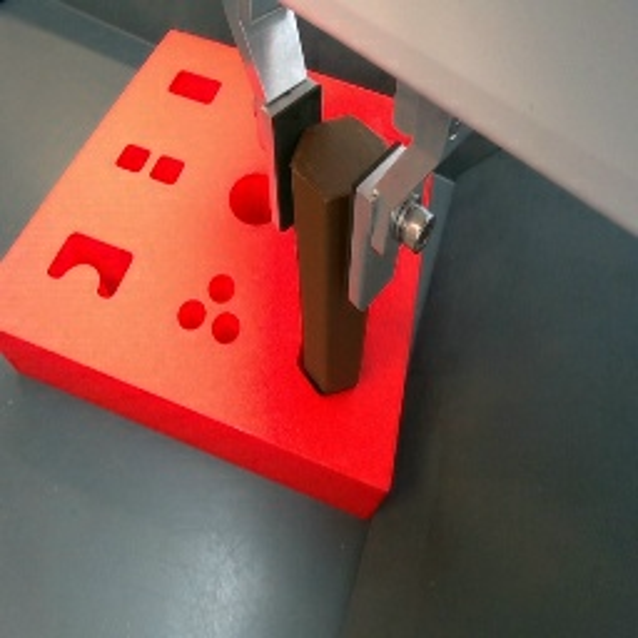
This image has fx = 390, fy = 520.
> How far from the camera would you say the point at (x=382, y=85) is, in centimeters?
33.2 centimeters
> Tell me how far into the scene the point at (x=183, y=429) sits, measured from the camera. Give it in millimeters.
219 millimeters
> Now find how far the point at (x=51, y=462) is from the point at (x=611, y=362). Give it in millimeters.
298 millimeters
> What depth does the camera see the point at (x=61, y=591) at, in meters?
0.200 meters
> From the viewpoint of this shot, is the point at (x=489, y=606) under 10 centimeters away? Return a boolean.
false
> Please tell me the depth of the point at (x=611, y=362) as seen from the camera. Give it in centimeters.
17.5 centimeters
